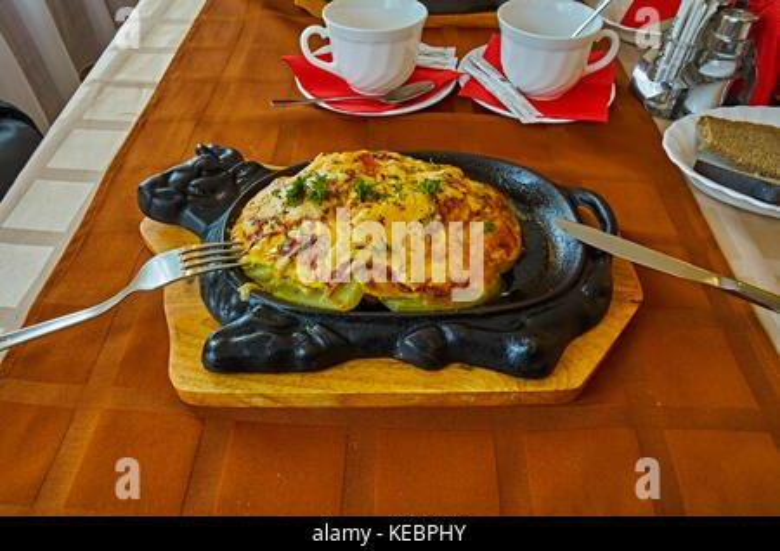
### Give me the range from the camera to the wooden serving board at (x=373, y=371). I need it in centimetres. No need to be exact. Spell it out.
forty-two centimetres

### Please identify which of the red napkin at (x=340, y=85) and the cast iron skillet at (x=420, y=340) is nearest the camera.
the cast iron skillet

### Does the spot at pixel (x=257, y=66) lie farther from the camera than the melted cheese topping at (x=371, y=252)?
yes

### Say how much deeper the white plate at (x=390, y=111) sits than the spot at pixel (x=13, y=205). I need it in centimetres. No need to be exact. Spell it out.
ten centimetres

### Guess how far the spot at pixel (x=429, y=427) is from the lens. I need it in centimetres. No need to be exact. Spell it out.
forty-one centimetres

### How far is the spot at pixel (x=432, y=205) from where the picture was taken? I need it in centimetres. No need to be exact. Spell it out.
forty-five centimetres

### The wooden serving board at (x=373, y=371) and the red napkin at (x=340, y=85): distance? I need it in centimetres. No need to be exact. Spell it out.
thirty-four centimetres

